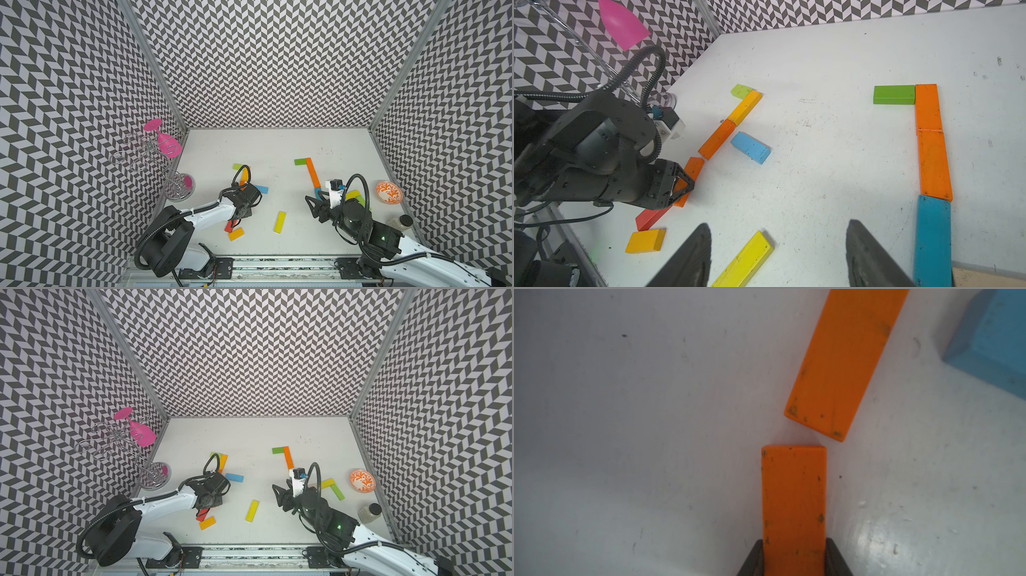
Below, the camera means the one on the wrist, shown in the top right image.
Q: How far left or right should I steer the arm to line up with the amber block seen at (744, 107) in centimeters? Positive means right.
A: -5.0
Q: Forward gap along the gripper's axis between gripper tips and the amber block seen at (744, 107) in centimeters?
A: 35.4
Q: from the fingertips, is the yellow block seen at (744, 261) under 30 centimetres away
(Y/N)
A: Y
Q: Are my fingertips within 10 centimetres of the red block seen at (651, 217)? (Y/N)
A: N
